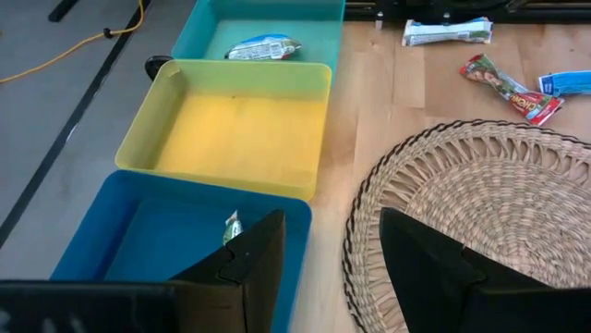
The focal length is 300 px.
Distance from the jaw tips to the blue tray near (158, 230) along the approach axis (centimeters)? Leave out the unit. 24
Need to align with the blue tray near (158, 230): what's my horizontal and vertical correction (centimeters)? Leave out the unit. Use signs: + is right and up. [-19, -15]
can u tell if the small wrapped bar near (232, 227) is left or right of gripper left
In the gripper's frame, where vertically is the small wrapped bar near (232, 227) compared with the gripper's line of pointing (centimeters)? Leave out the unit. Use signs: + is up. -13
